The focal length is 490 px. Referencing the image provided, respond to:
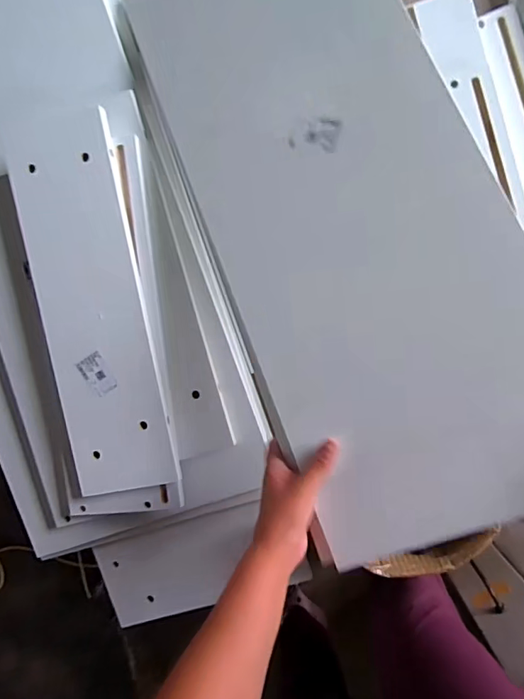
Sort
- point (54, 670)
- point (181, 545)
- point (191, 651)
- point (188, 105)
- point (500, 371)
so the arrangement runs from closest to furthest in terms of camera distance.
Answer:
point (191, 651), point (500, 371), point (188, 105), point (181, 545), point (54, 670)

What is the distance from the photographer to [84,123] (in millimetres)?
636

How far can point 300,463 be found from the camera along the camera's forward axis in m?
0.514

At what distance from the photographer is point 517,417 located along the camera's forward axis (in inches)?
18.39

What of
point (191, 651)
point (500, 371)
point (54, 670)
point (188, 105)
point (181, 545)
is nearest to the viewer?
point (191, 651)

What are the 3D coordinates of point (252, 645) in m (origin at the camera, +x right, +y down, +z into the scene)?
(-0.009, 0.265, 0.424)

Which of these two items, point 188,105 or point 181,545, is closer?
point 188,105

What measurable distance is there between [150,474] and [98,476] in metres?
0.071

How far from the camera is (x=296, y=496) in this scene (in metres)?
0.484

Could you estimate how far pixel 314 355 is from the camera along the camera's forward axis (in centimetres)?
52.0

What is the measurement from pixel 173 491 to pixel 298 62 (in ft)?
1.821

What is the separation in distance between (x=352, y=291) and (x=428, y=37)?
405mm

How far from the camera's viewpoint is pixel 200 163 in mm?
601

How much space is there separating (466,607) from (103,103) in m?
0.946

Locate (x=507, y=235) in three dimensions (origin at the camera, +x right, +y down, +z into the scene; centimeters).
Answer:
(22.4, -10.2, 46.9)

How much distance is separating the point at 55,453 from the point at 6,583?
0.835 m

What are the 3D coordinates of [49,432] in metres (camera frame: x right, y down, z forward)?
(-0.302, 0.119, 0.683)

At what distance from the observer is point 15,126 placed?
24.94 inches

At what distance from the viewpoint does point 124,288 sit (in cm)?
63.6

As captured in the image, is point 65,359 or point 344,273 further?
point 65,359

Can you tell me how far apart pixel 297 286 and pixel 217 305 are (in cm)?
18.9

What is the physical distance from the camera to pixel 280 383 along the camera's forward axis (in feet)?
1.740
